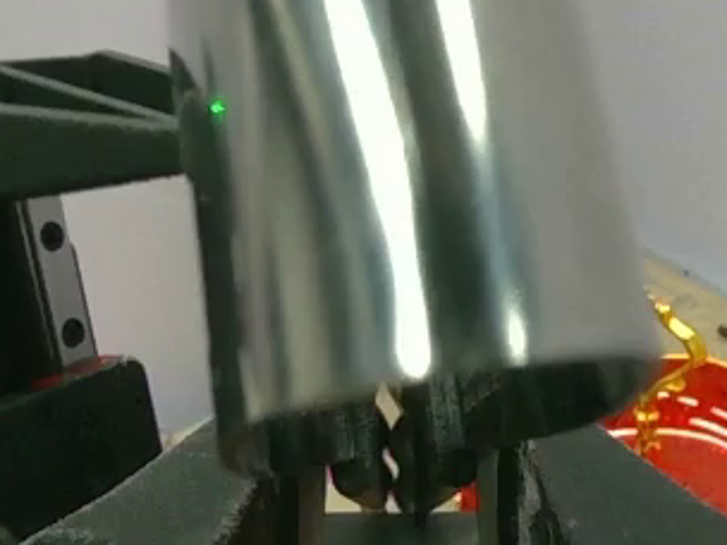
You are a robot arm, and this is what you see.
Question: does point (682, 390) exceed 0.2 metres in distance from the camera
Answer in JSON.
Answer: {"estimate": true}

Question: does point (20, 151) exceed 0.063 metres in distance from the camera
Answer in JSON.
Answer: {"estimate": true}

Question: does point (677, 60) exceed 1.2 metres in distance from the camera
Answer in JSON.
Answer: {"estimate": false}

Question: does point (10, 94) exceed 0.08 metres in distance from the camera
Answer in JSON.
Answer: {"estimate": true}

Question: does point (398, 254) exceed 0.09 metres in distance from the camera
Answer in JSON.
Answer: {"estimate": false}

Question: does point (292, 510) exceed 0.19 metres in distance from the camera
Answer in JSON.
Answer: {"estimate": false}

